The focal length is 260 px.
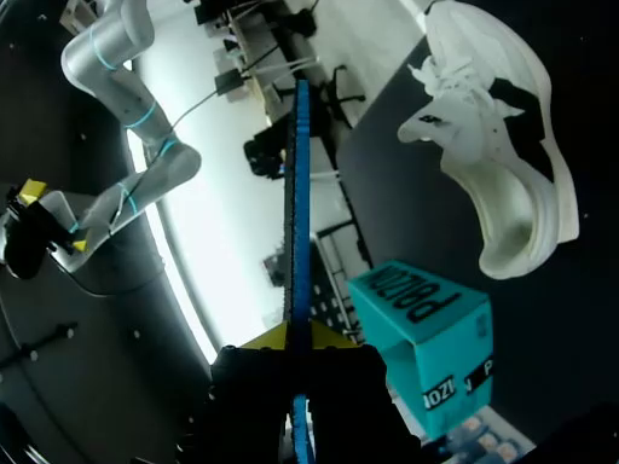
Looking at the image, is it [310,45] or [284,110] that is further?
[284,110]

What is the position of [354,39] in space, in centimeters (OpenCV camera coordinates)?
(37.7, -153.1, 158.9)

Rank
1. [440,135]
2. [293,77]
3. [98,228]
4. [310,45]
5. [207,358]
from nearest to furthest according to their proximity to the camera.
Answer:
1. [440,135]
2. [98,228]
3. [310,45]
4. [207,358]
5. [293,77]

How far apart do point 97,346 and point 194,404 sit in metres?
1.734

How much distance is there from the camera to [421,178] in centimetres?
44.0

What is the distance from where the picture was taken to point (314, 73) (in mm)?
2706

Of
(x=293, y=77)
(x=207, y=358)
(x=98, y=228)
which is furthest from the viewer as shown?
(x=293, y=77)

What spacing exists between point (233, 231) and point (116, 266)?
169.0 cm

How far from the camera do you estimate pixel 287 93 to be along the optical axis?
186.5 centimetres

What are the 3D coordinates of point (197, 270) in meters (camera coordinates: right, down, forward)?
(-1.488, 0.516, 3.160)

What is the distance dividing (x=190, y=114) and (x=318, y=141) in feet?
6.071

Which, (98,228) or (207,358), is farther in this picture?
(207,358)

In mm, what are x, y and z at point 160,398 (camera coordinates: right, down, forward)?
(-1924, 2199, 2392)

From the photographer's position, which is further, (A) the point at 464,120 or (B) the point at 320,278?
(B) the point at 320,278

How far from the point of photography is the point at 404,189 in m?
0.520

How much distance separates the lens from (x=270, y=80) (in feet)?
9.694

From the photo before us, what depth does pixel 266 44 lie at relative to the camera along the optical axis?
3.102 meters

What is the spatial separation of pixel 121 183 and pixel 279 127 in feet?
5.572

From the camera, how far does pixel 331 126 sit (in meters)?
2.971

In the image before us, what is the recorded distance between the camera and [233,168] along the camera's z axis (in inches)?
122.76

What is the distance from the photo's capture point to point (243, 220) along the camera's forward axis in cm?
316.7

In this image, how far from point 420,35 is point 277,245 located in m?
2.744

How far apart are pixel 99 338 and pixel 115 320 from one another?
0.420 m
